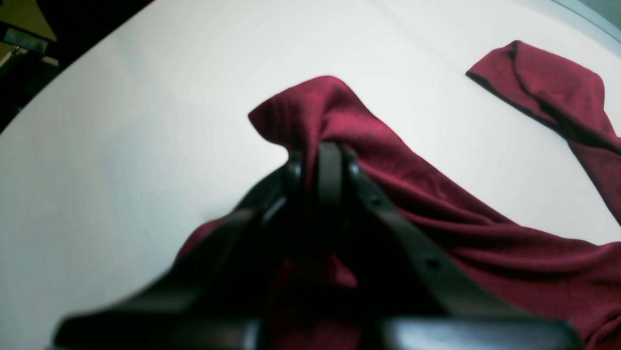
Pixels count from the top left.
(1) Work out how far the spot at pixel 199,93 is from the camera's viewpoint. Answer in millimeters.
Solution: 230 mm
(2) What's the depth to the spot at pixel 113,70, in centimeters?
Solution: 23.4 cm
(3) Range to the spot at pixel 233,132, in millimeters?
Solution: 212 mm
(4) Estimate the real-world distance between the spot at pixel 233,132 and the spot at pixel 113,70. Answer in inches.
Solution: 5.2 in
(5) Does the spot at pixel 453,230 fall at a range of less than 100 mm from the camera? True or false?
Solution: False
